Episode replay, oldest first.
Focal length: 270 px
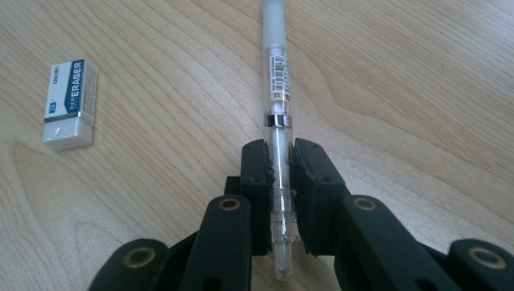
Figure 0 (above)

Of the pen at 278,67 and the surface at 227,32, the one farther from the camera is the surface at 227,32.
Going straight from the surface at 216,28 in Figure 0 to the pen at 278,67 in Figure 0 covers 6.0 centimetres.
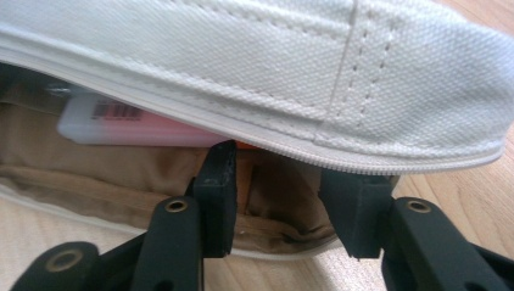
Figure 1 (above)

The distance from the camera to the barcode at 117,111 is 12.4 centimetres.
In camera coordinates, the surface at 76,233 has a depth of 12.3 centimetres.
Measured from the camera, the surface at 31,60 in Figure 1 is 7.5 centimetres away.
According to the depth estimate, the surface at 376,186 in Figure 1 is 6.8 centimetres from the camera.
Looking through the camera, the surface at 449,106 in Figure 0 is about 12.0 centimetres away.
